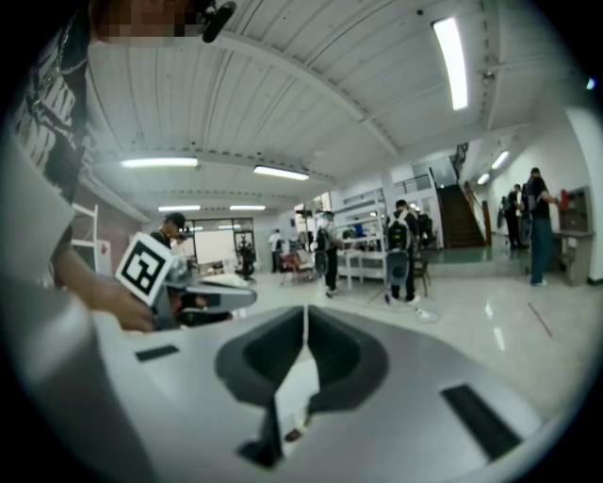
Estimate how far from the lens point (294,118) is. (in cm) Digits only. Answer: 169.2
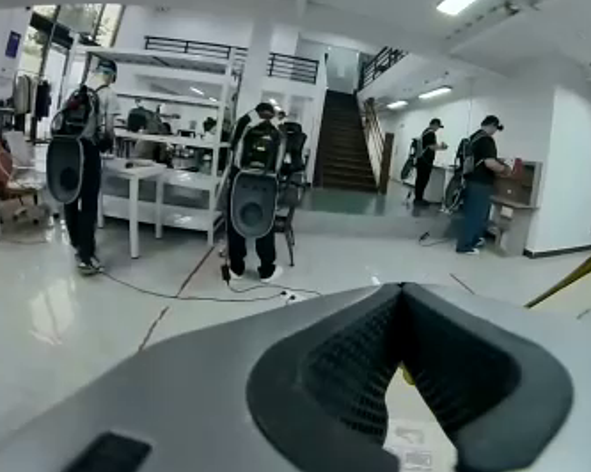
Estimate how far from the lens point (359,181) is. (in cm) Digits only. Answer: 499.1
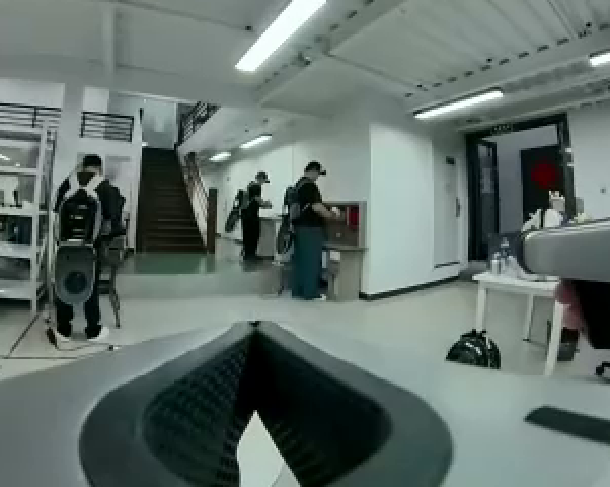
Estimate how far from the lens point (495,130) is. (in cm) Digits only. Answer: 490.0
